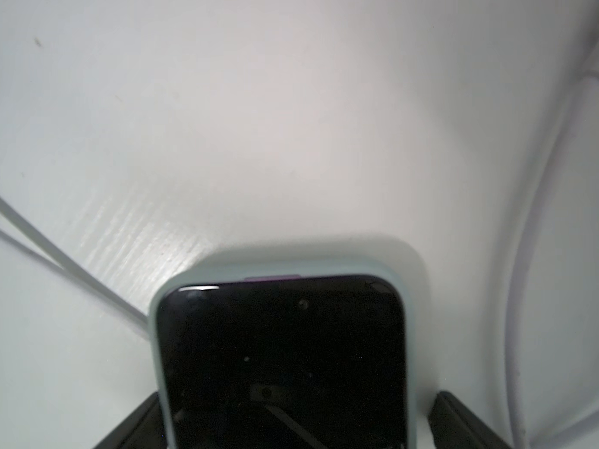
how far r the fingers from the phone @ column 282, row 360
0.9 in
